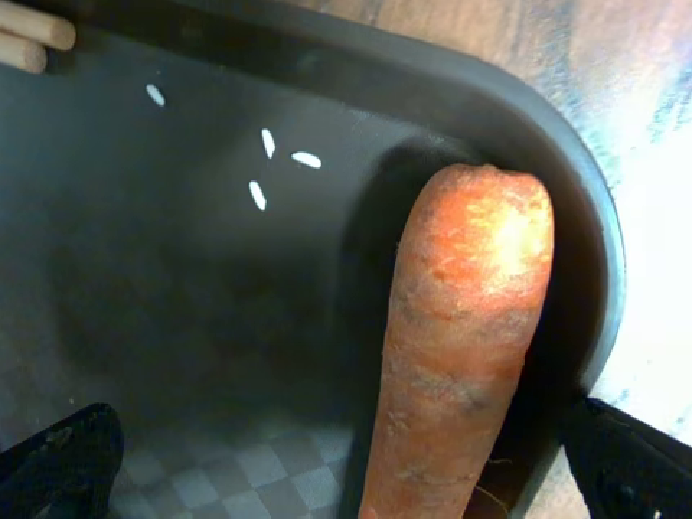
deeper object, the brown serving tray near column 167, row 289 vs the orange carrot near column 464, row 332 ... the brown serving tray
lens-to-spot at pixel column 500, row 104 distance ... 90 millimeters
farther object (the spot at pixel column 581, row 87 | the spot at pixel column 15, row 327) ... the spot at pixel column 15, row 327
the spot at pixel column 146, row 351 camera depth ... 132 millimeters
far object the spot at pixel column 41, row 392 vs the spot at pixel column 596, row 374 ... the spot at pixel column 41, row 392
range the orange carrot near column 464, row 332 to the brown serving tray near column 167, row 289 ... 80 millimeters
